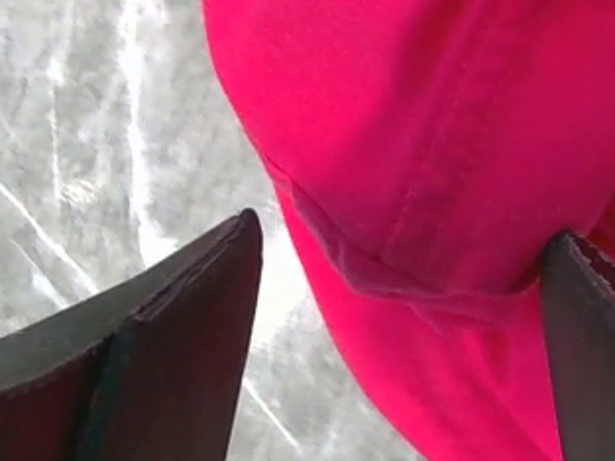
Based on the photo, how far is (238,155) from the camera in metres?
0.249

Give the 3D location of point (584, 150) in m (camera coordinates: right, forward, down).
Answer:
(0.050, 0.134, -0.014)

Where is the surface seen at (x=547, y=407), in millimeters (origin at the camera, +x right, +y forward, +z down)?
(65, 207, 48)

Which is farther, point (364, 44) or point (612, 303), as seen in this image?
point (364, 44)

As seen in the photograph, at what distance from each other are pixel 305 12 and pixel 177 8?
0.104m

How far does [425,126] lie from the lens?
142mm

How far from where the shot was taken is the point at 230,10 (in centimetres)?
17.5

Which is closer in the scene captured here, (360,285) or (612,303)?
(612,303)

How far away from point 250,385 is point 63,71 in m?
0.119

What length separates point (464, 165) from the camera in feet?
0.465

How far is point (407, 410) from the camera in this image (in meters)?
0.225

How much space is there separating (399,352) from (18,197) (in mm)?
141

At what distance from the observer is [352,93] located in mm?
148

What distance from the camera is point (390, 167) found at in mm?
149

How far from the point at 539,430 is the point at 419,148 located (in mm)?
107

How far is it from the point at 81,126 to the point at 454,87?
16.1 cm

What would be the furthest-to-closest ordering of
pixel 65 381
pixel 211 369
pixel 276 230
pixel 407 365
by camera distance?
1. pixel 276 230
2. pixel 407 365
3. pixel 211 369
4. pixel 65 381

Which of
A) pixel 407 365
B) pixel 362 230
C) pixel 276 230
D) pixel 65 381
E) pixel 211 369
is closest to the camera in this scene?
pixel 65 381

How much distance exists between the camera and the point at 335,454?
0.261 metres

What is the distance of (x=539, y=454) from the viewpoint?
0.215 meters

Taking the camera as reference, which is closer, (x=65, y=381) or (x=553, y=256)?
(x=65, y=381)

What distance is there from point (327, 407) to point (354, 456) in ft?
0.060

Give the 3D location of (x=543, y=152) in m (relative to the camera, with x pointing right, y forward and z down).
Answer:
(0.043, 0.136, -0.014)
